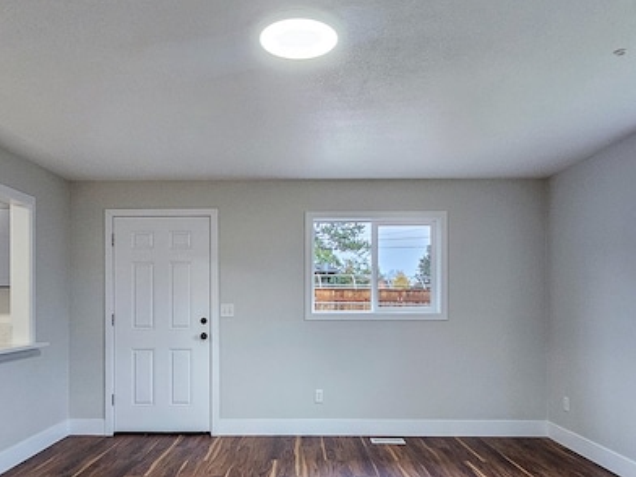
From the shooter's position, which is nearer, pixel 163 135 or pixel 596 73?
pixel 596 73

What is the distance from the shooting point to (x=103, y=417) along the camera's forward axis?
4458mm

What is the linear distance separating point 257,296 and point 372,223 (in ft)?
4.27

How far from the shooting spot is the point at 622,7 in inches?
82.7

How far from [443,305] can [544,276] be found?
0.99 metres

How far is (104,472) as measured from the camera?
11.2ft

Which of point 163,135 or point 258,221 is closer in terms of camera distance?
point 163,135

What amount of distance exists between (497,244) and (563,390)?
56.5 inches

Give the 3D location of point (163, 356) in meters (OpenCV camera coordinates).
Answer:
(-1.48, 1.13, 4.56)

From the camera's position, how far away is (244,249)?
470cm

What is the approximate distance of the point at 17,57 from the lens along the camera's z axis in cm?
236

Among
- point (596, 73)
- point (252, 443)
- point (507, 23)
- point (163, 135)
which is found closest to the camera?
point (507, 23)

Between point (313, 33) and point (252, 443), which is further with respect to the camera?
point (252, 443)

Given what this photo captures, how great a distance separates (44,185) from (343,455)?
11.2 feet

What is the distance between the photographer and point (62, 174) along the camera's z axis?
14.7ft

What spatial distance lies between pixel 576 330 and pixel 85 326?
4.41 meters

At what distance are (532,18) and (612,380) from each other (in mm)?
2823

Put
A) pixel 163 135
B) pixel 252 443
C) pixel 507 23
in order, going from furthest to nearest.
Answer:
pixel 252 443 → pixel 163 135 → pixel 507 23

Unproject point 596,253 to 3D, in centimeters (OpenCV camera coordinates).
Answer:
(217, 14, 400)

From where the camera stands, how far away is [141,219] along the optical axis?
4.72 meters

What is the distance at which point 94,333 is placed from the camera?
456 centimetres

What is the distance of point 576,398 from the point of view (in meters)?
4.16

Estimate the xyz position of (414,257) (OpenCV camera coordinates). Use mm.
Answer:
(919, 201, 4829)
